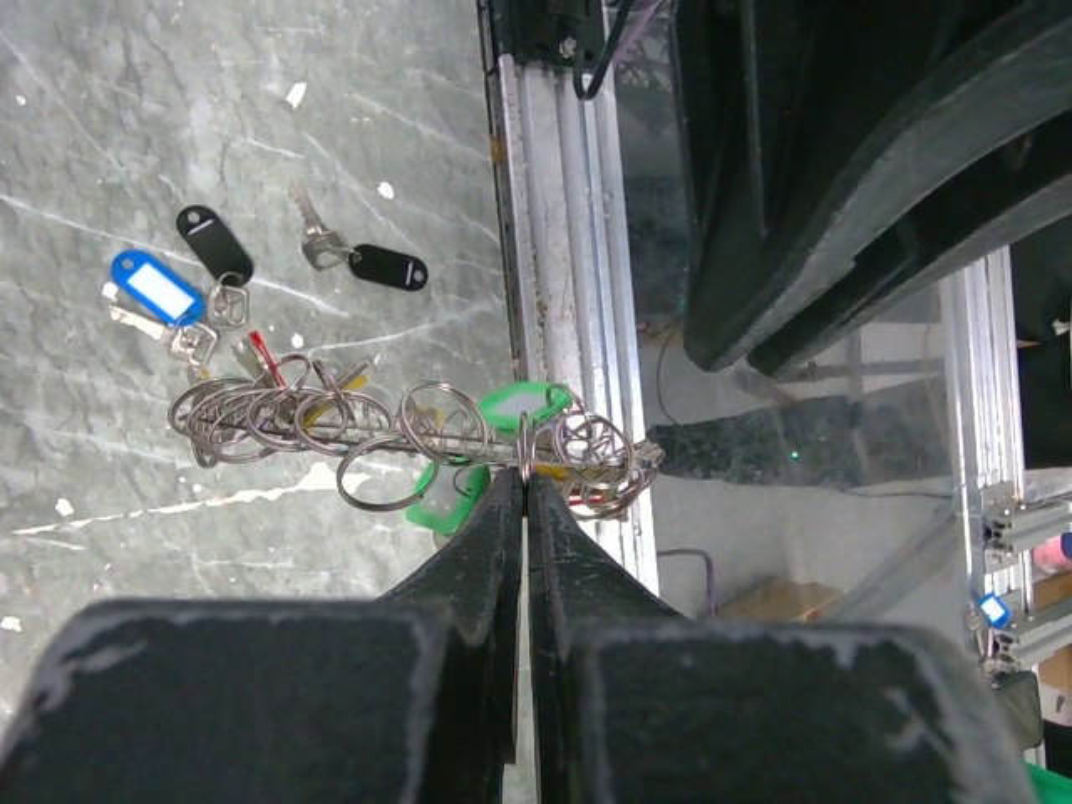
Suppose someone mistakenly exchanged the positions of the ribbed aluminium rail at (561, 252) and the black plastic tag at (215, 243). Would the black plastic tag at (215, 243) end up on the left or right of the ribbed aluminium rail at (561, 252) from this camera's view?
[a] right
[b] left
a
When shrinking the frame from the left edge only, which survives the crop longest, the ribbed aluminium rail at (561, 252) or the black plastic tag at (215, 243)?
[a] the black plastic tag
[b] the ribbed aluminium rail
b
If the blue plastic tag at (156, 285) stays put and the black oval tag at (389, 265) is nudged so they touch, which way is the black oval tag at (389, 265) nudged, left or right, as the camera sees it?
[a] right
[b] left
b
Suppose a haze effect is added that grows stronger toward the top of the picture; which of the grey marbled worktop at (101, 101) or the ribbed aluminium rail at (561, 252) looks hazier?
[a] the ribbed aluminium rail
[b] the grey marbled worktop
b
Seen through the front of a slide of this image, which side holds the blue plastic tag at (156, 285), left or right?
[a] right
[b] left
b
